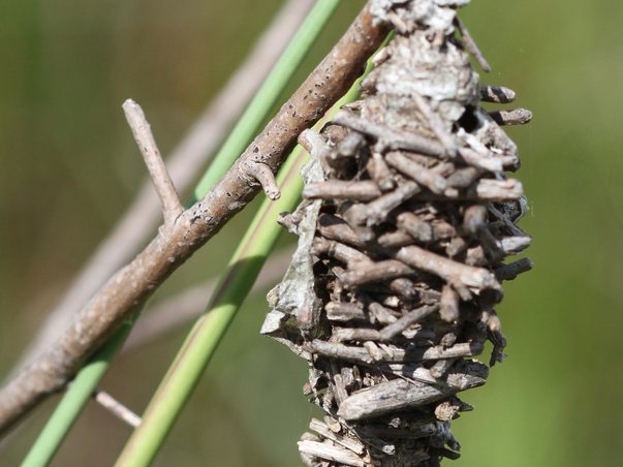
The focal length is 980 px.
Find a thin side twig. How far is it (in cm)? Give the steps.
Pixel: (193, 305)
Edges: (122, 349), (291, 256)
Span in the image = √((291 − 122)² + (349 − 256)²) = 193 px
Real span ≈ 1.3 cm
Distance from the camera = focal length × real span / span in the image = 980 × 1.3 / 193 = 6.6 cm
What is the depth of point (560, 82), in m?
0.084
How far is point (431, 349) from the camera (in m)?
0.036
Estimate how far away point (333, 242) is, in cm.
3.5
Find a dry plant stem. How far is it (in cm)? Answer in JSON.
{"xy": [195, 147], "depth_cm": 6.1}
